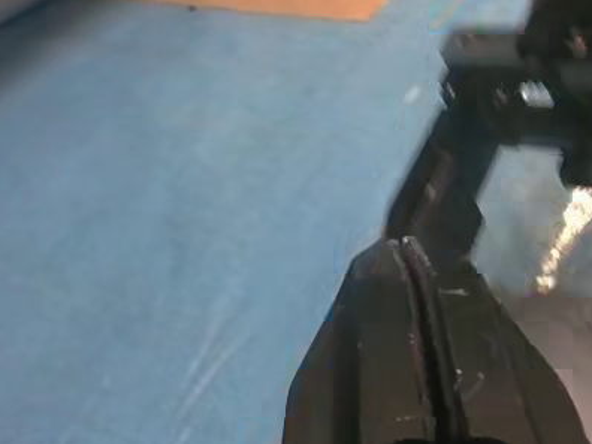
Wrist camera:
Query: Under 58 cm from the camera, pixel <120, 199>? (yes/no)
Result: Yes
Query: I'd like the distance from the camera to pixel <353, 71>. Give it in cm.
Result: About 34.4 cm
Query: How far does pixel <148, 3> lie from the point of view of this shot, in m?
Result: About 0.474 m
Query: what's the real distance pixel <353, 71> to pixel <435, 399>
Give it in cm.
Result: About 30.1 cm
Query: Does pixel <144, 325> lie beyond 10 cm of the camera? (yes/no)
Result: Yes
